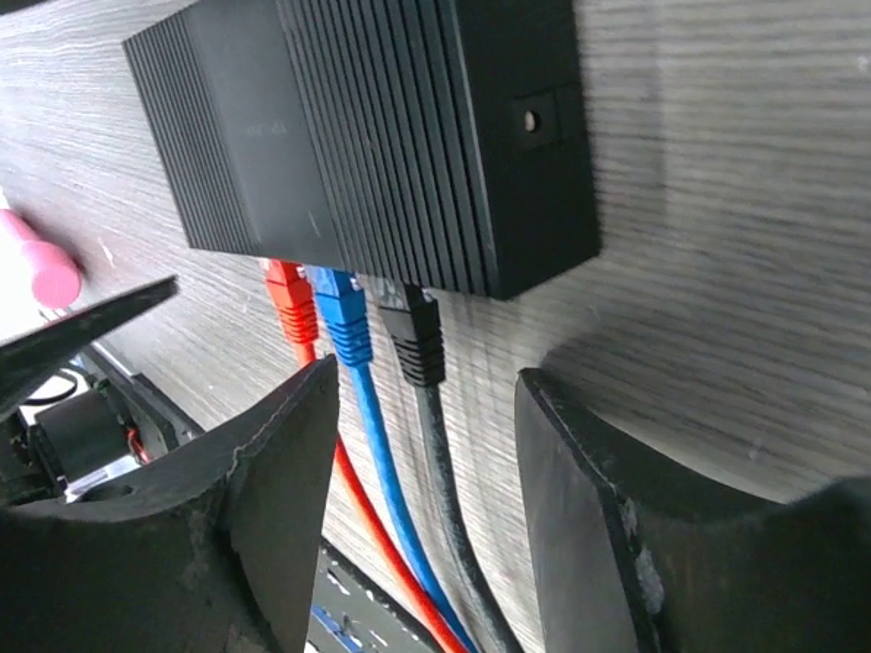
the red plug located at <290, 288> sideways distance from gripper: 4.0 cm left
